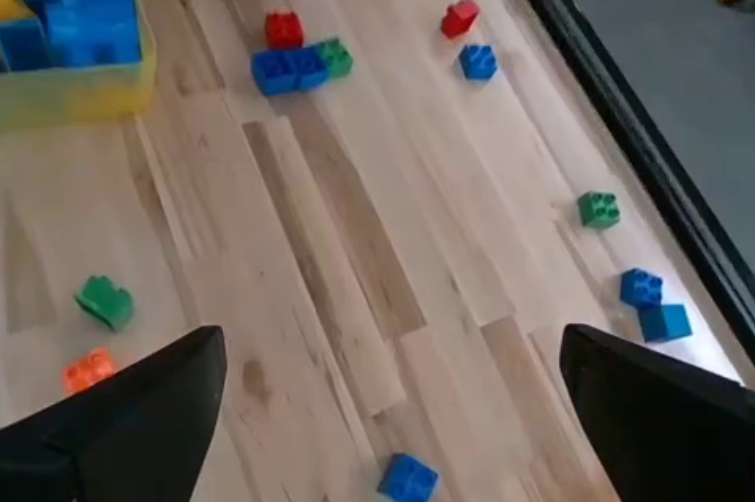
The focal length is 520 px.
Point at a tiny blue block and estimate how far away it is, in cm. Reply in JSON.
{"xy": [408, 482], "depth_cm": 36.9}
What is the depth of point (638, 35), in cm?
223.4
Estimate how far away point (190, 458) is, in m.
0.09
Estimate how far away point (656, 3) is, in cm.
235.8
